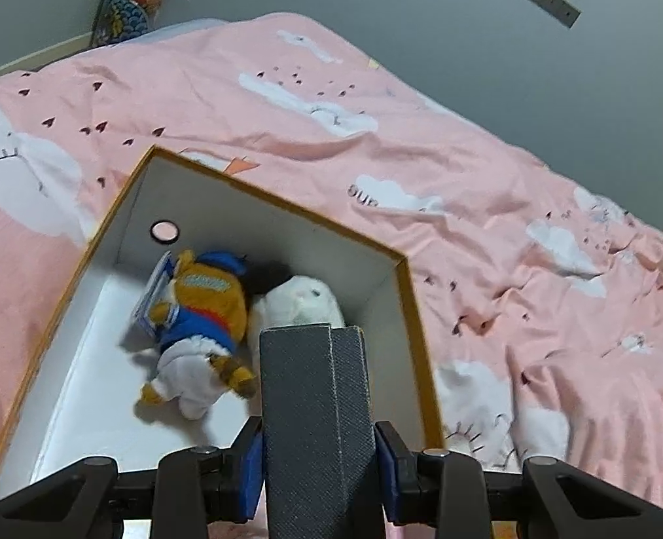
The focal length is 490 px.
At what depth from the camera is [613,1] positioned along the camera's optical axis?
5.109ft

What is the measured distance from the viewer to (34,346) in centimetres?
23.3

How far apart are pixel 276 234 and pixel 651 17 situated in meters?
2.12

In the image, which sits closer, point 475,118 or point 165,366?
point 165,366

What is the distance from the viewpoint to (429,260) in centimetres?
52.3

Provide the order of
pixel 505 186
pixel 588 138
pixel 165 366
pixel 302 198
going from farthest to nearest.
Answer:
pixel 588 138, pixel 505 186, pixel 302 198, pixel 165 366

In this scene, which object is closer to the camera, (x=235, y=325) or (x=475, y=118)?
(x=235, y=325)

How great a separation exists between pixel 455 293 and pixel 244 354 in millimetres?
237

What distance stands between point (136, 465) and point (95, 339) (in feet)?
0.32

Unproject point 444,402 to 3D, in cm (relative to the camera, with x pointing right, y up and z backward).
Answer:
(9.9, -11.5, -40.9)

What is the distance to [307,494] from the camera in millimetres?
119

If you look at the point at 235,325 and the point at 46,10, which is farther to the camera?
the point at 46,10

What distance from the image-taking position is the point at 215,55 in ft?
2.41

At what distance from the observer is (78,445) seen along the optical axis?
0.843 feet

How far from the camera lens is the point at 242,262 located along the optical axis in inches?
14.61

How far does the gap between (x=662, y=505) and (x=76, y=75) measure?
0.75 m

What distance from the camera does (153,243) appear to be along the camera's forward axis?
366 mm

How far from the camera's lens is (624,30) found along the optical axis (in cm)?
160.8

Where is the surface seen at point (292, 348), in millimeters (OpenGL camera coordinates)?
(-11, -23, -140)

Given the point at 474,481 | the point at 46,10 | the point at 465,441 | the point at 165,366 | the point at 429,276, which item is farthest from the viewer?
the point at 46,10

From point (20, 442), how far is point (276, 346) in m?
0.14

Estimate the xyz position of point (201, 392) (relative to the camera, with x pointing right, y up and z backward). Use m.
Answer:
(-0.080, -0.075, -0.285)

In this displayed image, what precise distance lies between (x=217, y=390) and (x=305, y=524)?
0.598 feet
